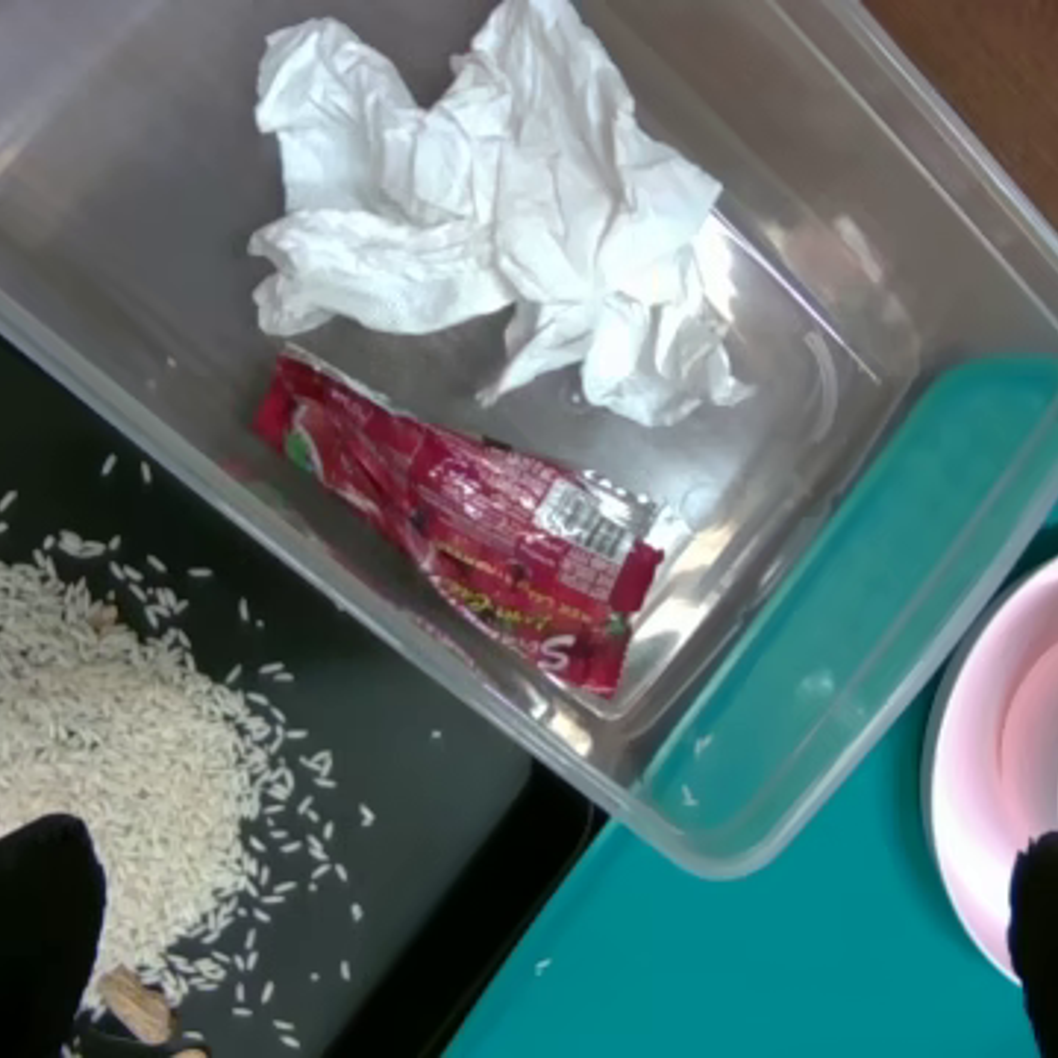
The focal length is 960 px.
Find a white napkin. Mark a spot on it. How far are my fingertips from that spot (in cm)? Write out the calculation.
Where the fingertips would meet: at (553, 871), depth ≈ 9.5 cm
White napkin: at (495, 201), depth ≈ 26.1 cm
Forward = object depth − fingertip depth = 26.1 − 9.5 = 16.6 cm
Right of the fingertips ≈ -1.8 cm
Down from the fingertips ≈ -12.5 cm
Straight-line distance = √(forward² + right² + down²) = √(16.6² + (-1.8)² + (-12.5)²) = 20.9 cm
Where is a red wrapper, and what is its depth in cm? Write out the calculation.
Position in the image: (521, 539)
Edge pixels: (259, 433), (635, 607)
Size in pixels = √((635 − 259)² + (607 − 433)²) = 414 px
Real size ≈ 12.7 cm
Distance = focal length × real size / size in pixels = 960 × 12.7 / 414 = 29.4 cm
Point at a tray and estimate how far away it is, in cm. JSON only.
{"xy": [815, 956], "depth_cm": 35.6}
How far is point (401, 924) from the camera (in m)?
0.32
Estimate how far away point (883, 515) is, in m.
0.33
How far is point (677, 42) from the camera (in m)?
0.30
